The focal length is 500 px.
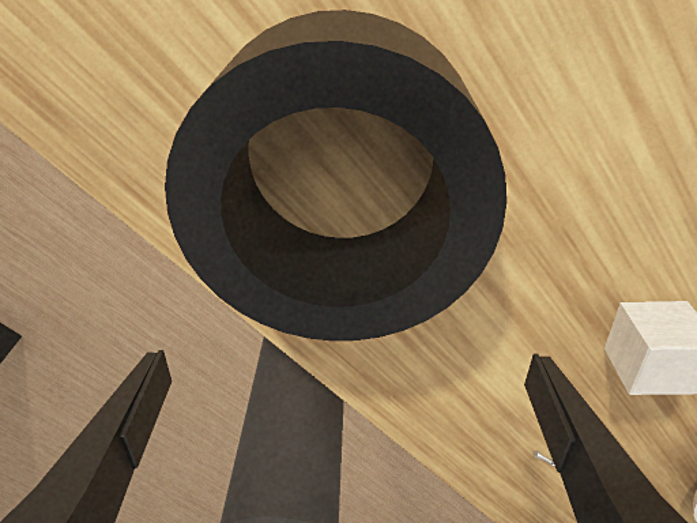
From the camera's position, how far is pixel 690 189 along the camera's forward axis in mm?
208

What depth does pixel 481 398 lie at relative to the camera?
28.9cm

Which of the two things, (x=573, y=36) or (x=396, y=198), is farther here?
(x=396, y=198)

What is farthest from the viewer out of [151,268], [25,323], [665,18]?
[25,323]

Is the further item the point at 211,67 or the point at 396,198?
the point at 396,198

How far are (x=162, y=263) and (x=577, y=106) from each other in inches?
51.83

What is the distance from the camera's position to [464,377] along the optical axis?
0.916 ft

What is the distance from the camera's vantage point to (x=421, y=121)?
0.475 ft

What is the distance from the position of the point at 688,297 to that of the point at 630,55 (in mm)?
129

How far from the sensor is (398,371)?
0.277m

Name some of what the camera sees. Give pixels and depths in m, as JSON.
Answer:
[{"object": "block", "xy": [655, 347], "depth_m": 0.218}]

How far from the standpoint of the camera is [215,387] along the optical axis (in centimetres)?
165.7

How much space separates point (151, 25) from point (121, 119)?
4.0 centimetres

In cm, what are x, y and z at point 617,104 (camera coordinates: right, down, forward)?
(10.2, -6.0, 18.8)

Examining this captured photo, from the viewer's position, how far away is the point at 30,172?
3.965 ft

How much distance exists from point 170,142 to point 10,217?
1.352 metres

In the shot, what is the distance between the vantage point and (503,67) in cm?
18.1

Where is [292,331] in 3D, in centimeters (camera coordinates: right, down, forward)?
(-2.2, 2.8, 19.6)
